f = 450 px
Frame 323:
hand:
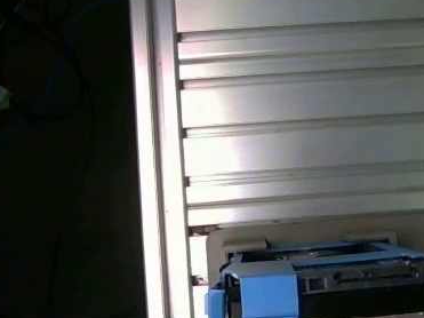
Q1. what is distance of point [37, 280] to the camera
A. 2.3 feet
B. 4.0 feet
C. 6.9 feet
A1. B.

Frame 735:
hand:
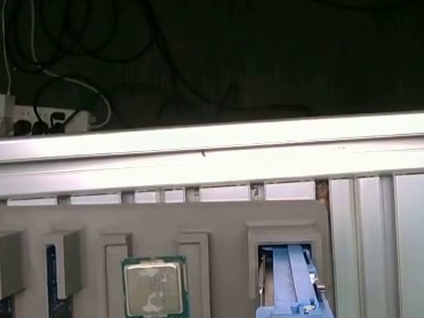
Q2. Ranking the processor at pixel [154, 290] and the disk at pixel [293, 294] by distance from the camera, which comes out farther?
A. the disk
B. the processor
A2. B.

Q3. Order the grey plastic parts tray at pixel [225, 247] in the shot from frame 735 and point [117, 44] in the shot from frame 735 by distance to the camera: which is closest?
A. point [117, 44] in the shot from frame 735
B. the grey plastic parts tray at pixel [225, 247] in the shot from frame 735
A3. B.

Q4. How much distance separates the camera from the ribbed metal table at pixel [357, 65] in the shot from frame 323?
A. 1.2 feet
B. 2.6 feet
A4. A.

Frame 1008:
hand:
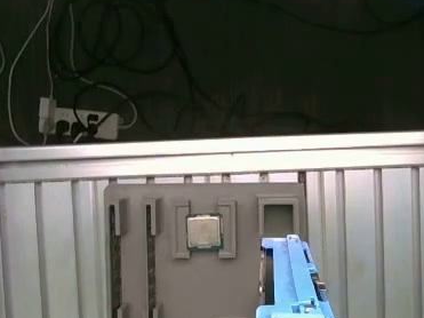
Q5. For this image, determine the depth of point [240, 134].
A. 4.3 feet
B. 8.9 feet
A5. A.

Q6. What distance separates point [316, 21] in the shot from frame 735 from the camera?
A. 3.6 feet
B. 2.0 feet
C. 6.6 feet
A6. A.

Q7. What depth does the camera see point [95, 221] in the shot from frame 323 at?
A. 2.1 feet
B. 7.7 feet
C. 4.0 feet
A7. C.

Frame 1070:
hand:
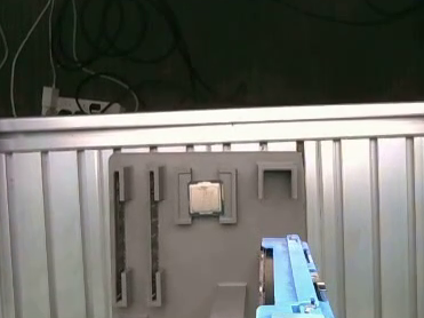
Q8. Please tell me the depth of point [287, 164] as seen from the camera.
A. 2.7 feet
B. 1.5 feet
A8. B.

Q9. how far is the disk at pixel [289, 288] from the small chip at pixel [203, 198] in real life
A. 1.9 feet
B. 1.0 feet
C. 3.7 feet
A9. B.

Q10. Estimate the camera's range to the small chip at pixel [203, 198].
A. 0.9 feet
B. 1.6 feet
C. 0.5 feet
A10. B.

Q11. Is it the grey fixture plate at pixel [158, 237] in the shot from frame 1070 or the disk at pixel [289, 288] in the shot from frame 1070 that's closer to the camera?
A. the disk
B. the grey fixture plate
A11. A.

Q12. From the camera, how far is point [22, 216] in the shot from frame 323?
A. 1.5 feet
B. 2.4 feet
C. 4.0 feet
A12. C.

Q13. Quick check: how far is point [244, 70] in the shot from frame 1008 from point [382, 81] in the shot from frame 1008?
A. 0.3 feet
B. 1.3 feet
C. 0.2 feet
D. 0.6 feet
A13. B.

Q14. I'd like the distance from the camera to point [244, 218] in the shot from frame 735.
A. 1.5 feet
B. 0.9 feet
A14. B.

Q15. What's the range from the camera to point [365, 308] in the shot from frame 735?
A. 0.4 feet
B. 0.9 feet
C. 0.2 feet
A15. B.

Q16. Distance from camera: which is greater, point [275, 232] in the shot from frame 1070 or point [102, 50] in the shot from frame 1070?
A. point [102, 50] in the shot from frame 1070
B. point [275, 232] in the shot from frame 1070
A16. A.

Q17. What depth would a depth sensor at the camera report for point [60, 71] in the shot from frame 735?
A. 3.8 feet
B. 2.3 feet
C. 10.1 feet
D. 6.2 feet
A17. A.

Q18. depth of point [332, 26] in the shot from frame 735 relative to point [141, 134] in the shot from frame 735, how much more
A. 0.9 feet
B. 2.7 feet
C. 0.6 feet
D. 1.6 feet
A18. B.

